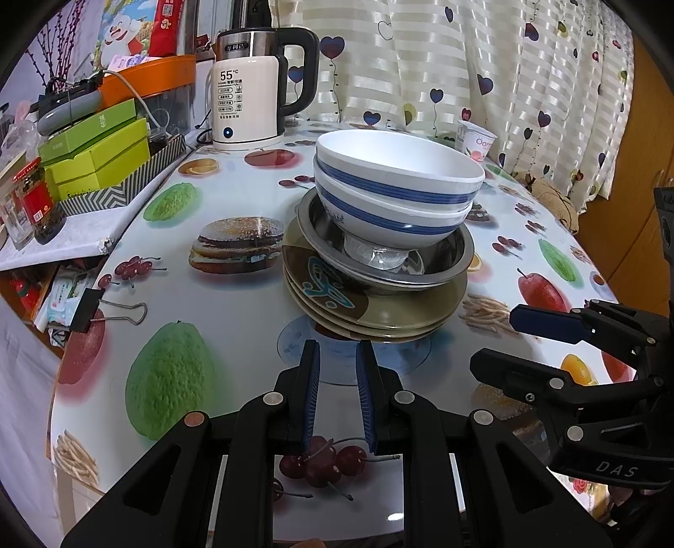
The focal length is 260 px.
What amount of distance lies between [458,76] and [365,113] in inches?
12.13

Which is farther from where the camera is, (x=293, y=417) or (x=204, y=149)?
(x=204, y=149)

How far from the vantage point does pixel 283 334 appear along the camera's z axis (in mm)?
177

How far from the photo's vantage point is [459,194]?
0.119 m

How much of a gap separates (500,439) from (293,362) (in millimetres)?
134

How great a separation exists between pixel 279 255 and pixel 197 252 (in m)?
0.082

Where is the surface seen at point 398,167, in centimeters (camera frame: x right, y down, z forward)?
(5.0, -9.2, 18.7)

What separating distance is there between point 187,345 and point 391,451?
0.155 meters

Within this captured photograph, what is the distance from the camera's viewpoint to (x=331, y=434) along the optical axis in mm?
134

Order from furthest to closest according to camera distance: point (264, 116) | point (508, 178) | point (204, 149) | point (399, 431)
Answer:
point (508, 178)
point (204, 149)
point (264, 116)
point (399, 431)

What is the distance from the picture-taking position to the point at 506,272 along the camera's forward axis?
0.823 feet

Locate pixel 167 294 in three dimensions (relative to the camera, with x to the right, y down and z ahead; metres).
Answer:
(-0.142, 0.010, 0.186)

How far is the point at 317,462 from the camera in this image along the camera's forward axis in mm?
121

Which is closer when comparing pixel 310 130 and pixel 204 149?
pixel 204 149

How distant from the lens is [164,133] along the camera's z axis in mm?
377

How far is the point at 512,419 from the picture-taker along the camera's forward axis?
0.139 m

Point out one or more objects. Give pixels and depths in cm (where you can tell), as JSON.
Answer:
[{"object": "jar", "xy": [36, 198]}, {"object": "steel bowl", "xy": [455, 253], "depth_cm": 17.2}, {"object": "white kettle", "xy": [248, 92], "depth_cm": 33.0}, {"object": "round table", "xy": [236, 329], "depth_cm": 17.6}, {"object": "binder clip", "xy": [109, 312]}]

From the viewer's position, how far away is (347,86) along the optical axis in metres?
0.513
